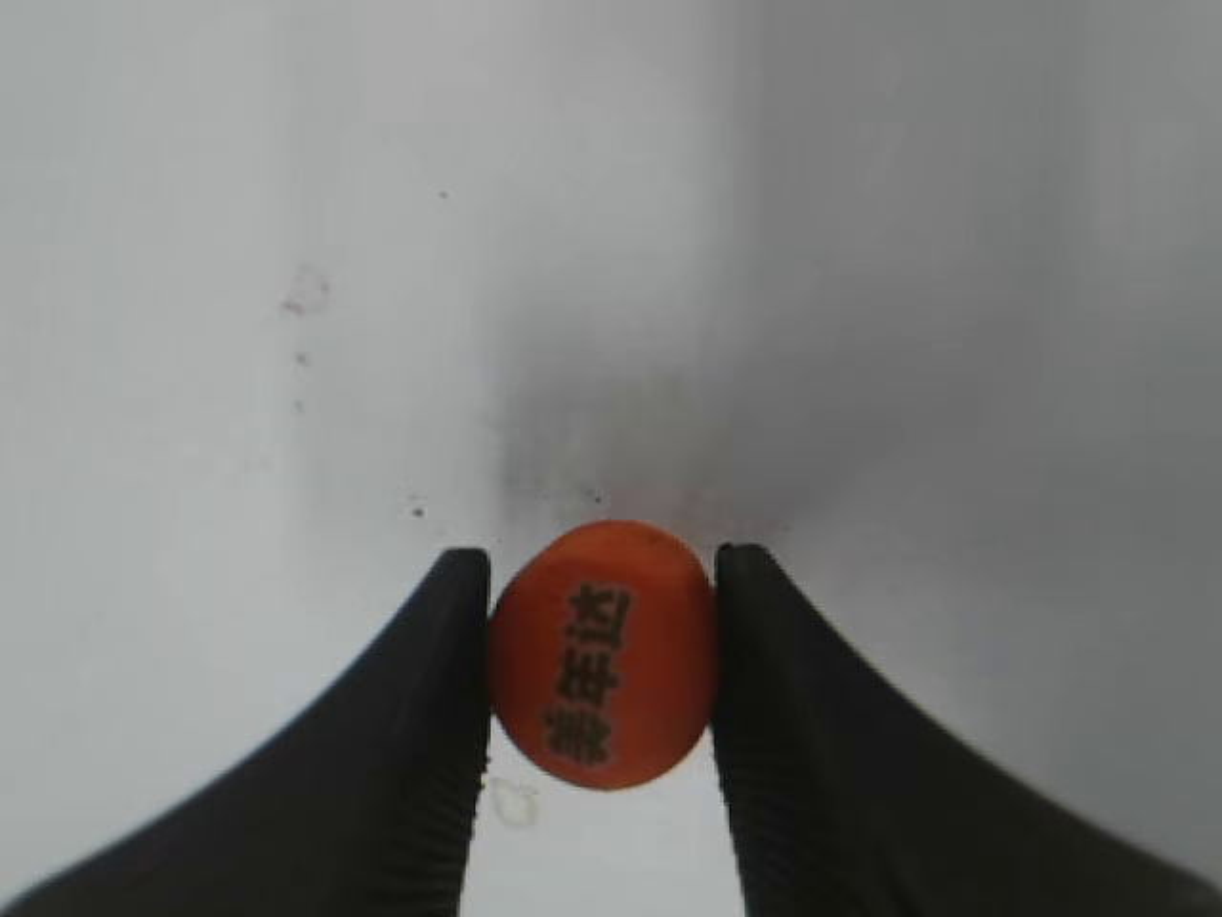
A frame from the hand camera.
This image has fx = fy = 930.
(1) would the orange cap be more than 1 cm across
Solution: Yes
